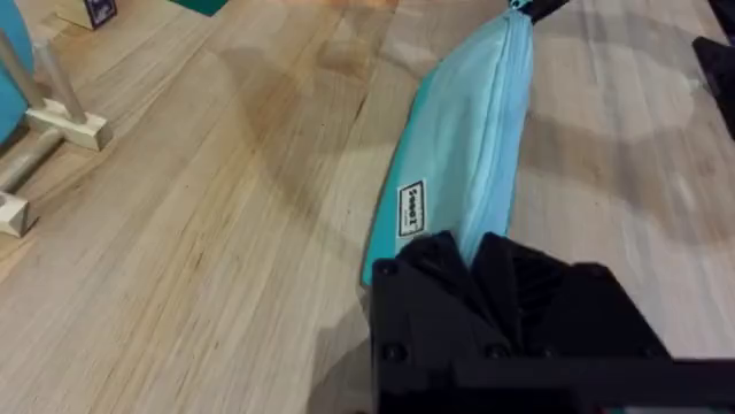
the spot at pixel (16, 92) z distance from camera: 0.240 m.
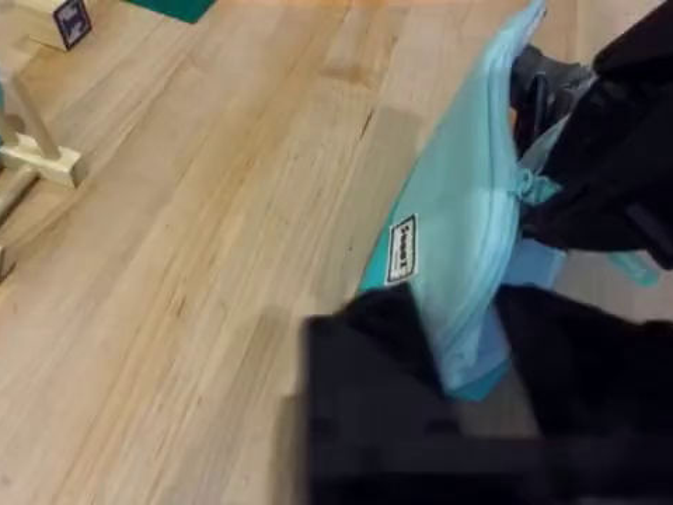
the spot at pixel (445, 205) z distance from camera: 0.223 m.
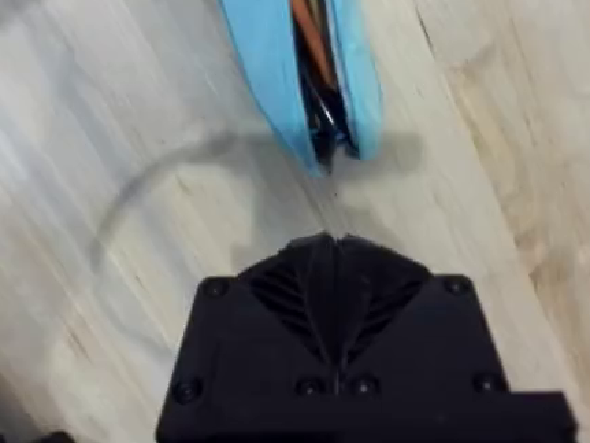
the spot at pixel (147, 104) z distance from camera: 0.355 m.
